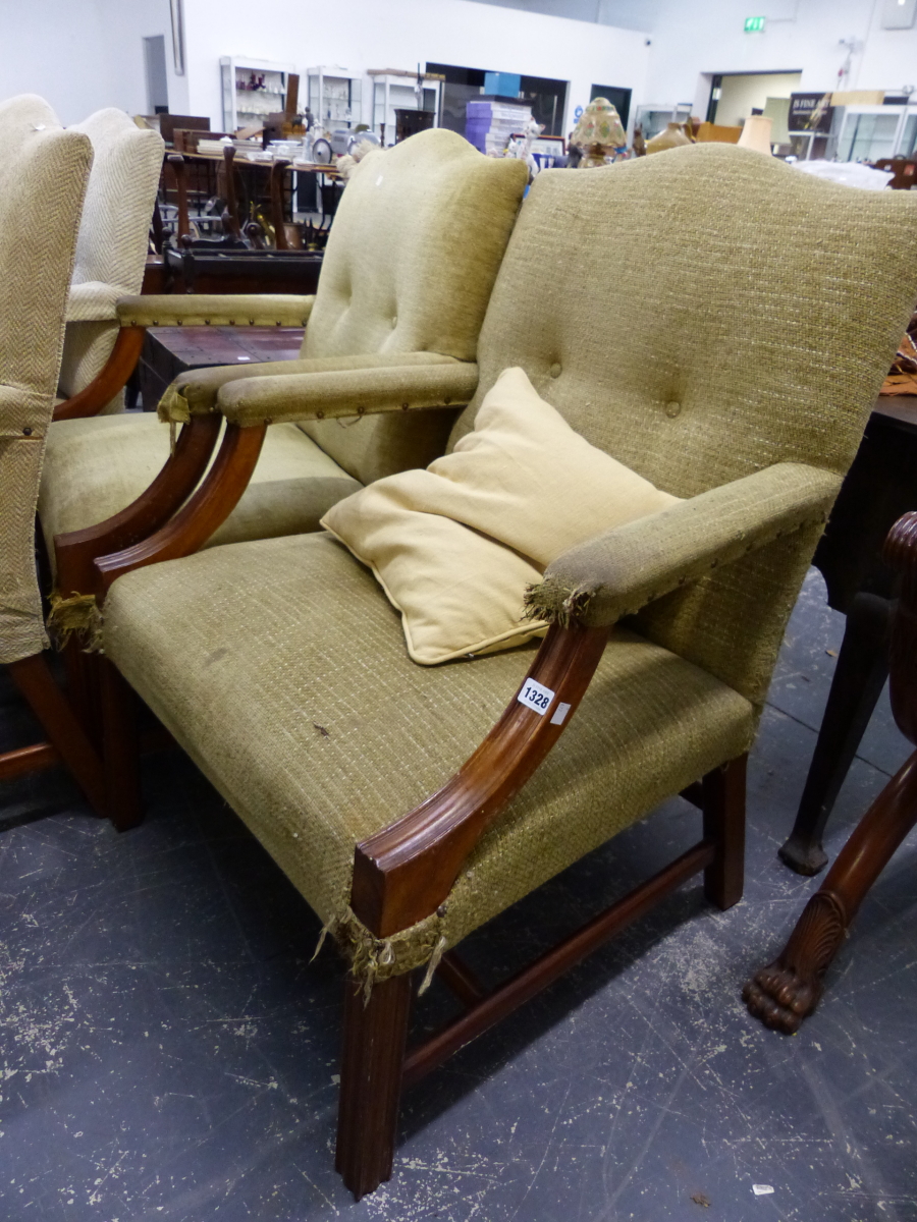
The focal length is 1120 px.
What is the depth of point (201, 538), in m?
1.476
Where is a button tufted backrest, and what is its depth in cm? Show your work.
Pixel: (410, 277)
Edges: (354, 473), (453, 133)
Apparent size = sqrt((453 - 354)**2 + (473 - 133)**2) = 354 px
True size ~ 55.1 cm
Depth = focal length * true size / apparent size = 1120 * 55.1 / 354 = 174.3 cm
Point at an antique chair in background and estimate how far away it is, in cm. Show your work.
Pixel: (347, 359)
Edges: (57, 572), (524, 187)
Apparent size = sqrt((524 - 57)**2 + (572 - 187)**2) = 605 px
True size ~ 92.1 cm
Depth = focal length * true size / apparent size = 1120 * 92.1 / 605 = 170.5 cm
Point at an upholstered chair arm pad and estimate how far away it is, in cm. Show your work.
Pixel: (680, 544)
Edges: (531, 610), (837, 476)
Apparent size = sqrt((837 - 531)**2 + (610 - 476)**2) = 334 px
True size ~ 32.5 cm
Depth = focal length * true size / apparent size = 1120 * 32.5 / 334 = 109.0 cm
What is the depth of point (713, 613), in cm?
134.6
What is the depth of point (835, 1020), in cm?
145.2
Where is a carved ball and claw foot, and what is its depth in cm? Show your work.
Pixel: (799, 966)
Edges: (765, 1025), (837, 899)
Apparent size = sqrt((837 - 765)**2 + (1025 - 899)**2) = 145 px
True size ~ 18.6 cm
Depth = focal length * true size / apparent size = 1120 * 18.6 / 145 = 143.7 cm
